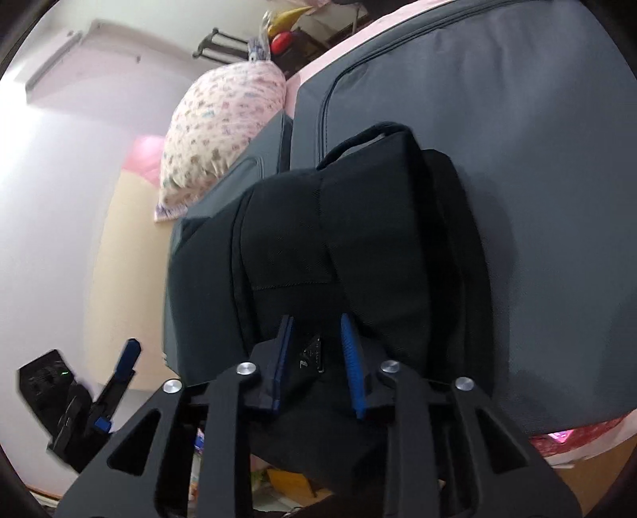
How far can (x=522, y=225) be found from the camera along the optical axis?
110 millimetres

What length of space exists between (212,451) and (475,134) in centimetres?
22.3

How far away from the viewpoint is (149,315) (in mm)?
1020

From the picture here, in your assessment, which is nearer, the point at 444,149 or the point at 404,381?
the point at 404,381

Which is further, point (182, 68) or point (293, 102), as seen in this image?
point (182, 68)

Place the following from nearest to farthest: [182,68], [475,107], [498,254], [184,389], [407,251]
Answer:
[184,389] < [407,251] < [498,254] < [475,107] < [182,68]

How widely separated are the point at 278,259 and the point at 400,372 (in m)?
0.089

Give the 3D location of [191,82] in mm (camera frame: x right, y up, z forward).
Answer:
(-1139, 1583, 1553)

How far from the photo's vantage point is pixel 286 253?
13.2 centimetres

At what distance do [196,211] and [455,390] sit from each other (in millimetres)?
548

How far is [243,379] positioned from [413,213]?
0.282ft

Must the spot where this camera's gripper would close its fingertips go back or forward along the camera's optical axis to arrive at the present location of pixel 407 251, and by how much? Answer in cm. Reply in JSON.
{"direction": "back", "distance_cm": 3.5}

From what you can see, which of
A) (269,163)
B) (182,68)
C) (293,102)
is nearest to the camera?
(269,163)

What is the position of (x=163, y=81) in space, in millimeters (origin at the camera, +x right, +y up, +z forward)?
(-1313, 1512, 1347)

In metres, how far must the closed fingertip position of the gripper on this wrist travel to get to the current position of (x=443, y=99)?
0.211

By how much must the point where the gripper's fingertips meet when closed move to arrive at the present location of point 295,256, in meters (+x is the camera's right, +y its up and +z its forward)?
(-0.014, 0.039, 0.000)

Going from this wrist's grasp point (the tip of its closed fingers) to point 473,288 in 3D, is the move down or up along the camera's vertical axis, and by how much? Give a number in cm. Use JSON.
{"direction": "up", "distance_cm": 2.3}

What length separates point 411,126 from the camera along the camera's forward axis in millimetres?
181

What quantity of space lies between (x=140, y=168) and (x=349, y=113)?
1479 mm

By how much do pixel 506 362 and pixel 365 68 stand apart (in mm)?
321

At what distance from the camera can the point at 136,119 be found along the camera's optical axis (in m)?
1.185

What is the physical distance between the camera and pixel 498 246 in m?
0.120

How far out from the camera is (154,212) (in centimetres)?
113.4

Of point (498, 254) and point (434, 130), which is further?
point (434, 130)

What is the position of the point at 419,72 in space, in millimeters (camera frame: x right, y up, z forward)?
(104, 194, 184)

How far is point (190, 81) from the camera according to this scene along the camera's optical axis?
154.3 centimetres

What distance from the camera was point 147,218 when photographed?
1103 mm
